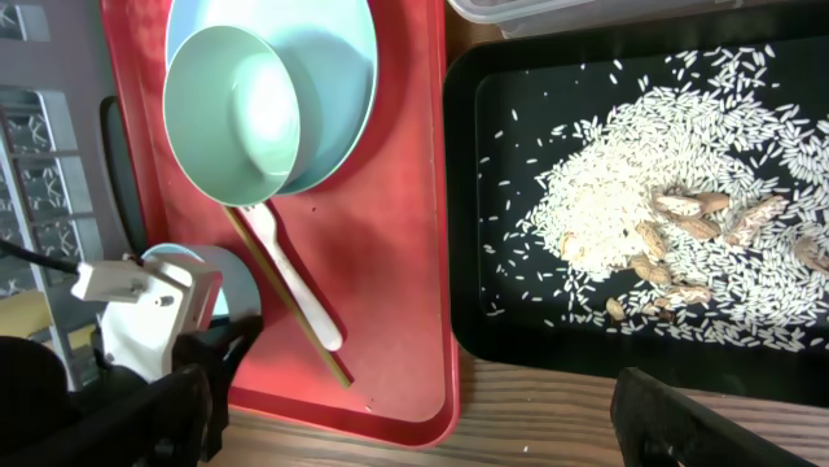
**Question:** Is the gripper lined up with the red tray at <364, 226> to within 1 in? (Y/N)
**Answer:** N.

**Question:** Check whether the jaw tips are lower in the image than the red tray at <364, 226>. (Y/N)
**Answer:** Y.

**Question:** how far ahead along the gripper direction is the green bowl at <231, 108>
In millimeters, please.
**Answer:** 269

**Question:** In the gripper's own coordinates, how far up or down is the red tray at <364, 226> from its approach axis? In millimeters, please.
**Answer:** down: 56

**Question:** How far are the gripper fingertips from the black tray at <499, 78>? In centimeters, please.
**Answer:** 21.6

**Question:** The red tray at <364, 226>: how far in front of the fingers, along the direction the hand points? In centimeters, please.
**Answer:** 21.8

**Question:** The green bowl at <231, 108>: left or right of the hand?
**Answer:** left

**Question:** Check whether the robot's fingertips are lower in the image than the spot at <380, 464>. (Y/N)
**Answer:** N.

